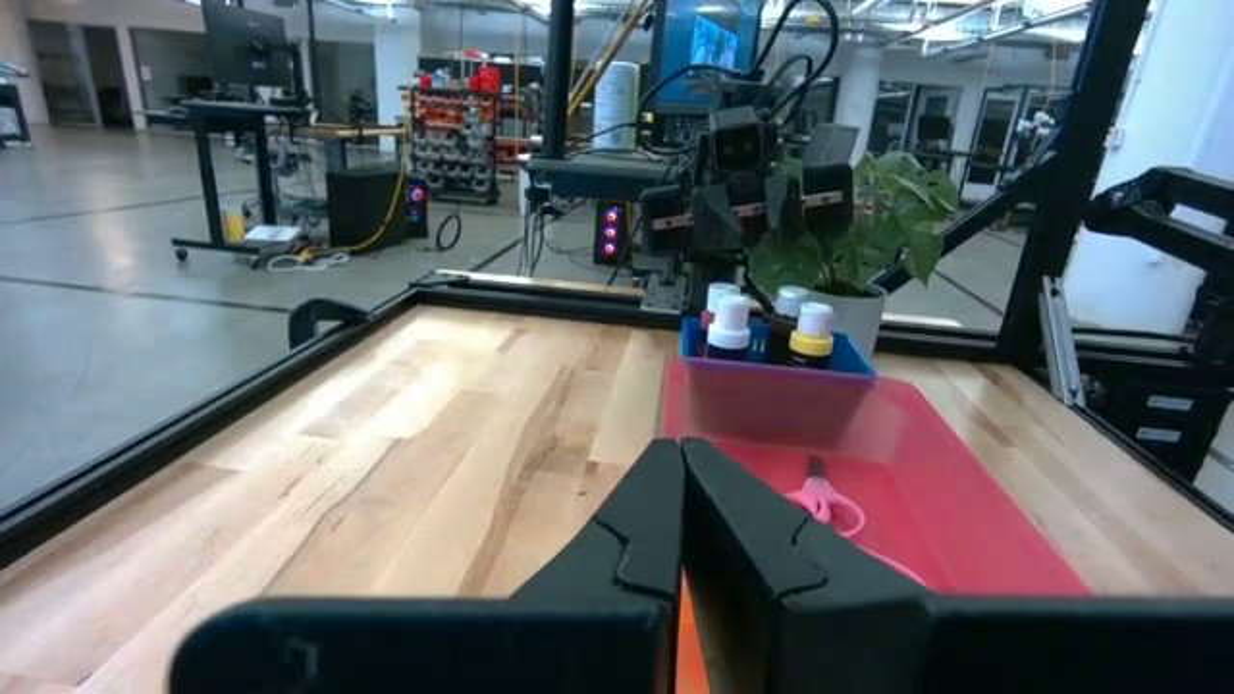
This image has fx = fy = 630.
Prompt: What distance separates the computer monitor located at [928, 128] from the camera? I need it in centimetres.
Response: About 424.1cm

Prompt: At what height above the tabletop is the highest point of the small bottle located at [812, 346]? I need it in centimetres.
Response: About 10.0cm

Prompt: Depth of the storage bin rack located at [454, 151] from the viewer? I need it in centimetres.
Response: About 506.2cm

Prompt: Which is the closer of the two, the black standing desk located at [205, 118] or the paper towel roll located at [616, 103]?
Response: The paper towel roll

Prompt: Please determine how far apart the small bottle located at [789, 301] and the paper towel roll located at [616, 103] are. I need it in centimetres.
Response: About 98.9cm

